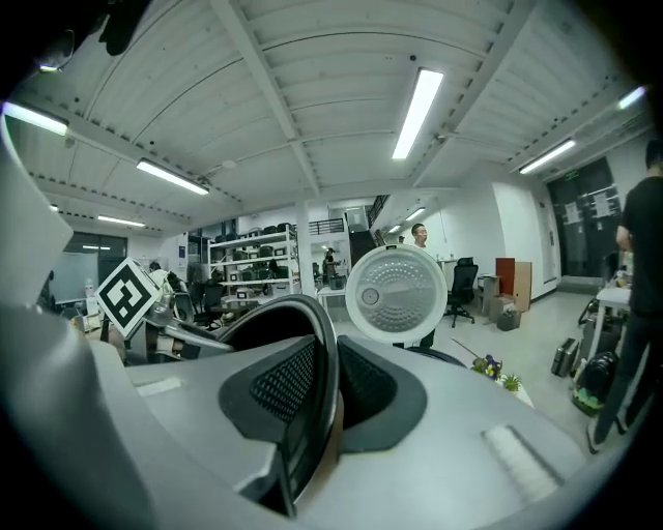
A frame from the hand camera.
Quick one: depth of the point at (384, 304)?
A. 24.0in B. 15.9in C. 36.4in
B

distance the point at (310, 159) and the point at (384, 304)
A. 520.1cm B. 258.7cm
B

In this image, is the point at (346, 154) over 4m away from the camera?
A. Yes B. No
B

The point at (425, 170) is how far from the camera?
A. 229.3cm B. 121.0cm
A

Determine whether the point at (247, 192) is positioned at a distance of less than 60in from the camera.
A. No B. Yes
A

